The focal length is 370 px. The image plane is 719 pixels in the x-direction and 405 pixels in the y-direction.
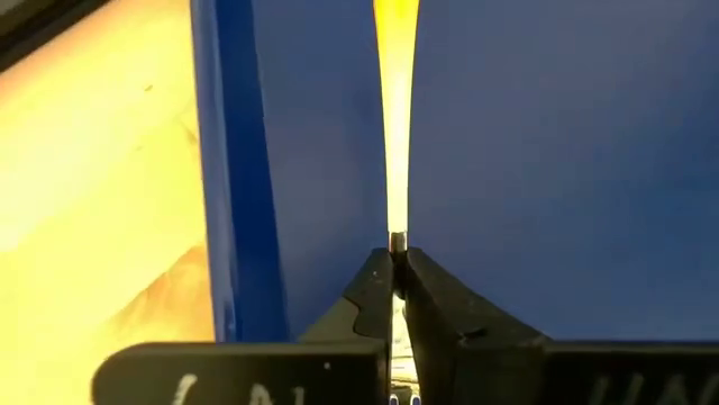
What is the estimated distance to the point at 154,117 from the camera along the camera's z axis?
153mm

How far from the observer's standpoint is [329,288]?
0.14 m

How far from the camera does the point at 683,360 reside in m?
0.04

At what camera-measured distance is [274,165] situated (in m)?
0.15

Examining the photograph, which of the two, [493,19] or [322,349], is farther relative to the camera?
[493,19]

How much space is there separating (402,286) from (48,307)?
141 mm

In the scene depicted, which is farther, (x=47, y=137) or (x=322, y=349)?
(x=47, y=137)

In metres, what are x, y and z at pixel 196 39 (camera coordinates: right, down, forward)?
(-0.070, -0.069, 0.151)

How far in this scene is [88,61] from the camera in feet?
0.51

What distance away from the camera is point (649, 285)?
0.15 metres

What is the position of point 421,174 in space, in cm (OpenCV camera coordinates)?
(2.5, -1.3, 15.5)

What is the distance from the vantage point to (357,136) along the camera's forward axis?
0.16m

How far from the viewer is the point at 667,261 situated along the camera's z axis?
156mm

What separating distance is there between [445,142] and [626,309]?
4.13 inches

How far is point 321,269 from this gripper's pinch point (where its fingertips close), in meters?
0.05

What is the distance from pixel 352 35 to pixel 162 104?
0.289ft

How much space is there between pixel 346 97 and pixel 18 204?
0.14 meters

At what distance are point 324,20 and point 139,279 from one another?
0.14 meters

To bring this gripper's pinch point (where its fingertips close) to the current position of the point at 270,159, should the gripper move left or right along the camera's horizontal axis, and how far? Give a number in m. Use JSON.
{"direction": "left", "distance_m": 0.049}

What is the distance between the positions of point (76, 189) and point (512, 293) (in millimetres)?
184

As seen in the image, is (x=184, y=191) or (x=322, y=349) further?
(x=184, y=191)

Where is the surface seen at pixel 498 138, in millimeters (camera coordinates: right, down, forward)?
(61, -30, 162)

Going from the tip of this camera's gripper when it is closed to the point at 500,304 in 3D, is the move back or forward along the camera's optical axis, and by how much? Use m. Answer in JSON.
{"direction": "forward", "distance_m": 0.039}

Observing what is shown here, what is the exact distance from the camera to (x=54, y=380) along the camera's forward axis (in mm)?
134

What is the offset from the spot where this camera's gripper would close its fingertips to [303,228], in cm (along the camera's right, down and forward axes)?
(-3.4, -1.0, 3.9)
